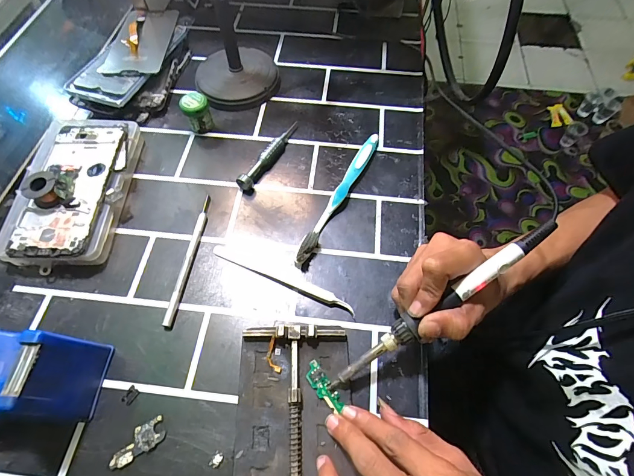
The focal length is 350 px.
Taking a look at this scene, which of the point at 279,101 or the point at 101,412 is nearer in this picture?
the point at 101,412

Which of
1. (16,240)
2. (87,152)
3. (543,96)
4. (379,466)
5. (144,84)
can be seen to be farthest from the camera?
(543,96)

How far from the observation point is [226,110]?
0.440 m

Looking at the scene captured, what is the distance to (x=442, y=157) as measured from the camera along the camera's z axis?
1.465 metres

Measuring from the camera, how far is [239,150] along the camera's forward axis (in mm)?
419

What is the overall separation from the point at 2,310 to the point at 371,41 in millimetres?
539

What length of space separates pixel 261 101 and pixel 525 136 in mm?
1454

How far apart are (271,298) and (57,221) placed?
0.216 meters

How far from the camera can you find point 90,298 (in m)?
0.326

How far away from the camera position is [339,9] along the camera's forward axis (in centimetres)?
54.1

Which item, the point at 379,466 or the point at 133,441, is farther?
the point at 133,441

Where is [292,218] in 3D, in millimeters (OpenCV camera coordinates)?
(-26, -20, 368)

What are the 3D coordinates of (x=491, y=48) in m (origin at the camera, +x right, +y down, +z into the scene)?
(0.852, -0.921, 1.711)

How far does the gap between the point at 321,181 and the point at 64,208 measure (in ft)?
0.837

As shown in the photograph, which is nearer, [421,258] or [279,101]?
[421,258]

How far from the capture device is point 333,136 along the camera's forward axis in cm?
42.7

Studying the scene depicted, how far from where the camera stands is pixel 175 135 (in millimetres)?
426

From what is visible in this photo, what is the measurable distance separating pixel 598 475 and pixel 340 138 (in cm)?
37.1

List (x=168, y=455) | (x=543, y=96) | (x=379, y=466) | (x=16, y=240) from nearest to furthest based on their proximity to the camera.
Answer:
(x=379, y=466) → (x=168, y=455) → (x=16, y=240) → (x=543, y=96)

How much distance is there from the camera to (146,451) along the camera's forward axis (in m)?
0.264

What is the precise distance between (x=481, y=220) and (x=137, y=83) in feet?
3.941

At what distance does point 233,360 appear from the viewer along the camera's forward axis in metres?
0.299

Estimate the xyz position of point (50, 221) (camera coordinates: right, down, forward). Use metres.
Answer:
(-0.252, -0.015, 0.333)
